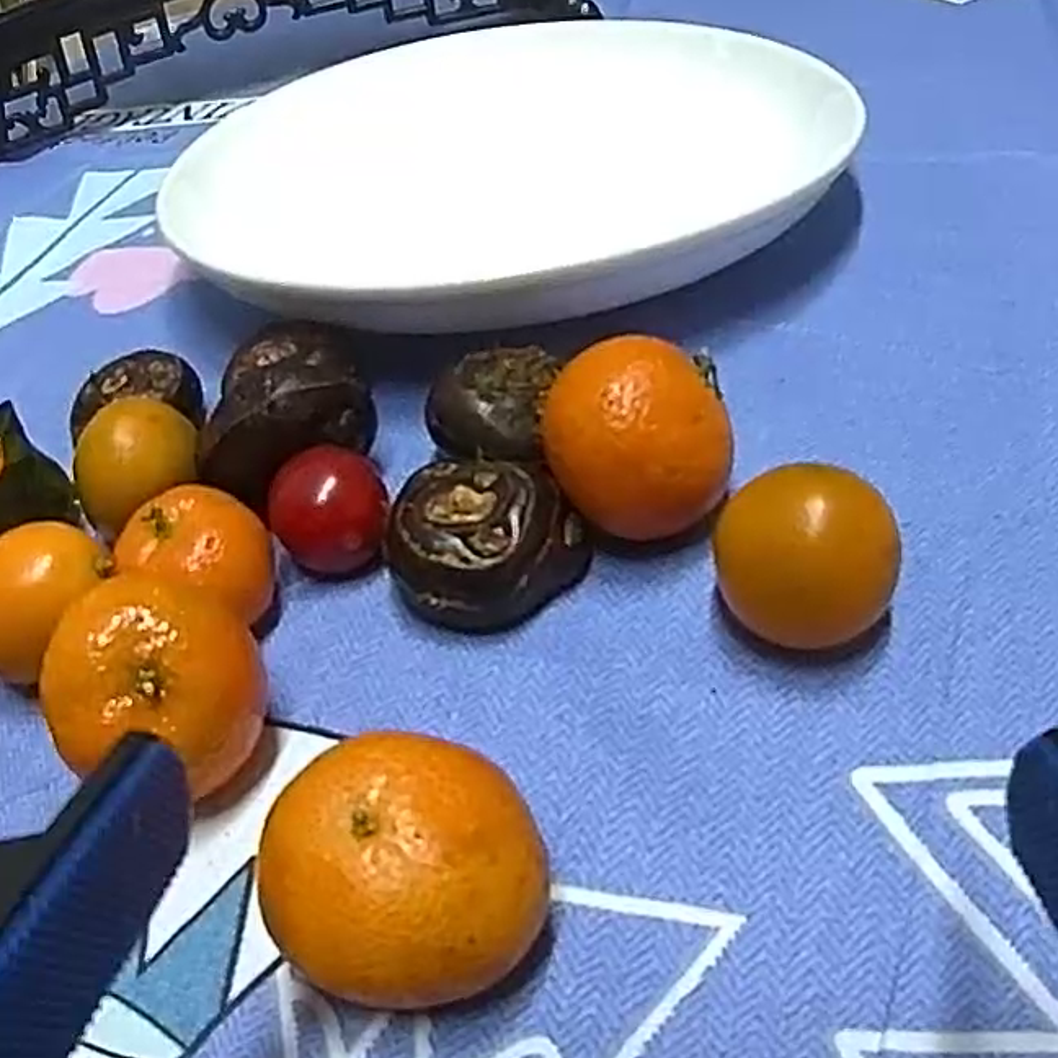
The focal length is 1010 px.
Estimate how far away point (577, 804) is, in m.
0.177
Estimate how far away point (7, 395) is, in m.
0.311
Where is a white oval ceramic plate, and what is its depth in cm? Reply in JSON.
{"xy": [508, 175], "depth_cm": 37.4}
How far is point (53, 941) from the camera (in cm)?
7.2
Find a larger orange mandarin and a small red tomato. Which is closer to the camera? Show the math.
Larger orange mandarin: pixel (146, 653), depth ≈ 16.8 cm
Small red tomato: pixel (327, 498), depth ≈ 21.9 cm
Compare the depths: 16.8 < 21.9
Closer to the camera: larger orange mandarin
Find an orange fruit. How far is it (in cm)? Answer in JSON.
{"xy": [399, 859], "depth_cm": 13.3}
